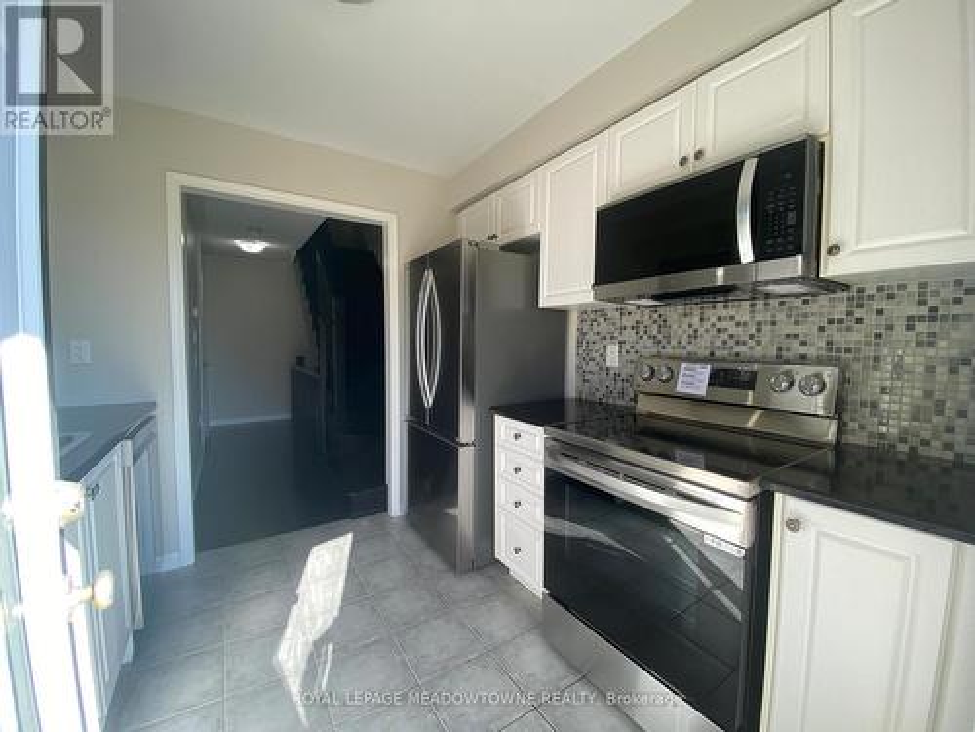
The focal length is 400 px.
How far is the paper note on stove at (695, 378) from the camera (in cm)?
171.4
